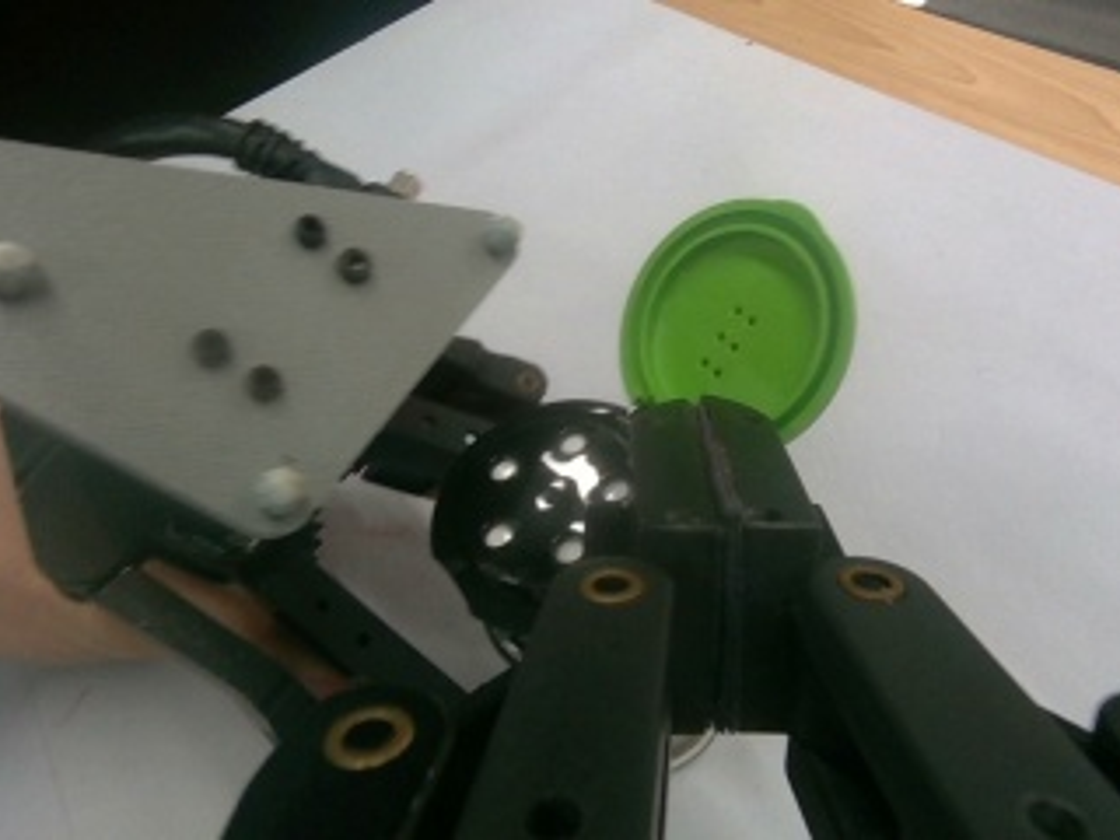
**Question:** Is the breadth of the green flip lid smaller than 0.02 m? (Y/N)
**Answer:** N.

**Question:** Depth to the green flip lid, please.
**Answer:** Roughly 0.108 m.

